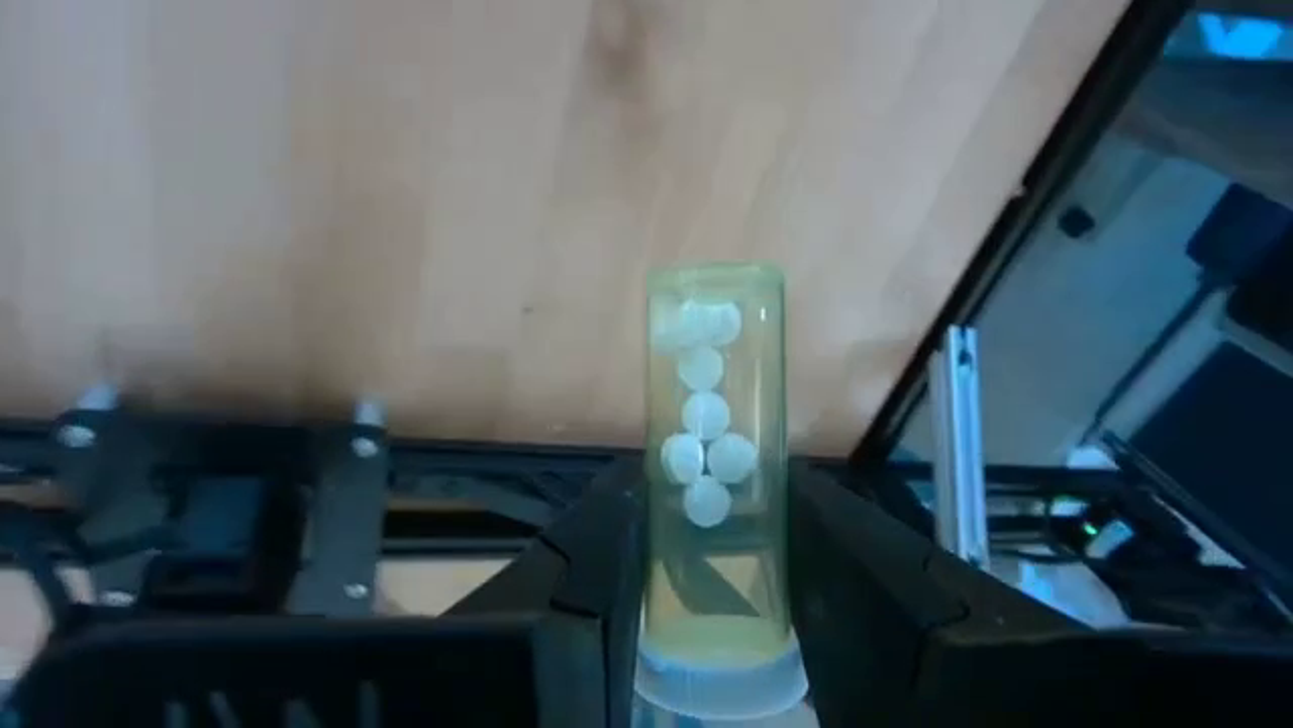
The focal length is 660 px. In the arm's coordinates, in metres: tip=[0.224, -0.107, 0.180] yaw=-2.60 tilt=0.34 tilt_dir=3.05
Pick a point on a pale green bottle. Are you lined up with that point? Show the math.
Pale green bottle: at (708, 486)
Spot straight below the gripper: (712, 485)
Offset right in the picture ≈ -0.004 m
Offset up in the picture ≈ 0.006 m
Picture right, in the arm's axes = (cos(yaw), sin(yaw)) = (cos(-2.60), sin(-2.60)) = (-0.857, -0.516)
Picture up, in the arm's axes = (-sin(yaw), cos(yaw)) = (0.516, -0.857)
Move = offset right · picture right + offset up · picture up = -0.004 · (-0.857, -0.516) + 0.006 · (0.516, -0.857) = (0.007, -0.003) m
Target = tip + move = (0.224, -0.107) + (0.007, -0.003) = (0.231, -0.110) m
Length of the move = √(0.007² + (-0.003)²) = 0.008 m
Lined up (within 0.02 m)? 0.008 < 0.02, so yes
